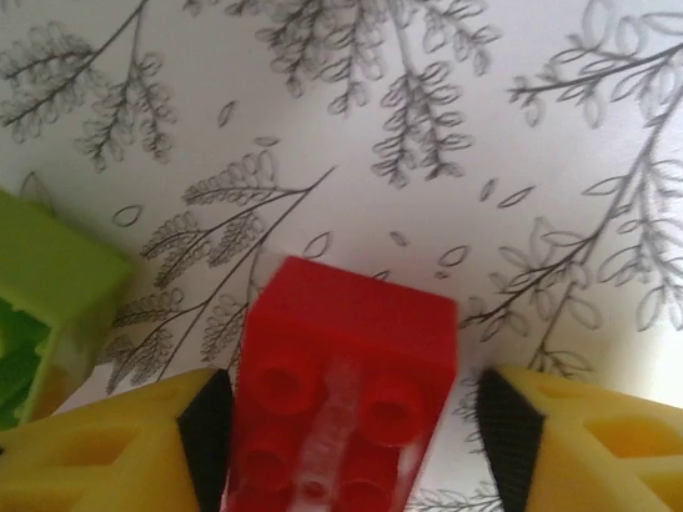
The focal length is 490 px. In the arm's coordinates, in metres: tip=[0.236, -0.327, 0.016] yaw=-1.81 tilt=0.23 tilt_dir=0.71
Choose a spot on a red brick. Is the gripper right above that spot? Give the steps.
Red brick: at (343, 364)
Where the gripper would land: (363, 391)
Gap right in the picture ≈ 0.001 m
Gap up in the picture ≈ 0.019 m
Picture right, in the arm's axes = (cos(yaw), sin(yaw)) = (cos(-1.81), sin(-1.81)) = (-0.237, -0.972)
Picture up, in the arm's axes = (-sin(yaw), cos(yaw)) = (0.972, -0.237)
Move = gap right × picture right + gap up × picture up = 0.001 × (-0.237, -0.972) + 0.019 × (0.972, -0.237) = (0.018, -0.005) m
New position = tip + move = (0.236, -0.327) + (0.018, -0.005) = (0.254, -0.332) m
Length of the move = √(0.018² + (-0.005)²) = 0.019 m
Lined up (within 0.02 m)? 0.019 < 0.02, so yes
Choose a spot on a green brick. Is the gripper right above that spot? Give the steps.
Green brick: at (13, 301)
Where the gripper would land: (363, 391)
Gap right in the picture ≈ -0.048 m
Gap up in the picture ≈ 0.028 m
Picture right, in the arm's axes = (cos(yaw), sin(yaw)) = (cos(-1.81), sin(-1.81)) = (-0.237, -0.972)
Picture up, in the arm's axes = (-sin(yaw), cos(yaw)) = (0.972, -0.237)
Move = gap right × picture right + gap up × picture up = -0.048 × (-0.237, -0.972) + 0.028 × (0.972, -0.237) = (0.039, 0.040) m
New position = tip + move = (0.236, -0.327) + (0.039, 0.040) = (0.275, -0.287) m
Length of the move = √(0.039² + 0.040²) = 0.056 m
Lined up (within 0.02 m)? 0.056 ≥ 0.02, so no
